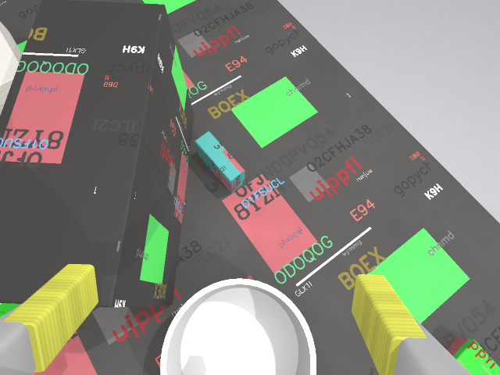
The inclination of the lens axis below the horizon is 70 degrees.
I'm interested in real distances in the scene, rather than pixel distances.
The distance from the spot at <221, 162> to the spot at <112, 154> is 123 millimeters.
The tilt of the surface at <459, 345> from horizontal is 90 degrees.
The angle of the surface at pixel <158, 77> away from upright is 0 degrees.
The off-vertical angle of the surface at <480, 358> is 90 degrees.
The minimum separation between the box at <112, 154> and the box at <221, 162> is 10 millimeters.
